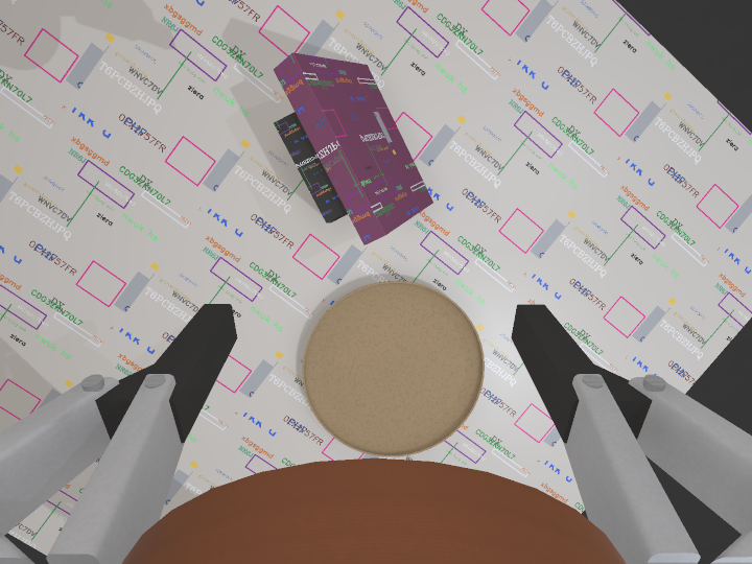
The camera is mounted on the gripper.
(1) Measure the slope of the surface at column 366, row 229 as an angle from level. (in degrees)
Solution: 32°
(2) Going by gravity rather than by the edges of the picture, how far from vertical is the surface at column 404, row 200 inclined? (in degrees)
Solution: 32°
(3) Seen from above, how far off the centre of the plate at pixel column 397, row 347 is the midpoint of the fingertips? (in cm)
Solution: 16.3 centimetres
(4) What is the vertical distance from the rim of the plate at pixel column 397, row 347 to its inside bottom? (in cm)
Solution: 1.4 centimetres
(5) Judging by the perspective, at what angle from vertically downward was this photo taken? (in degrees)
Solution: 9°
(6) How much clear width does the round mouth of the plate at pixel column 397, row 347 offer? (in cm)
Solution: 23.0 centimetres
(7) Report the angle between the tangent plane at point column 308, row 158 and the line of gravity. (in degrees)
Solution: 90°
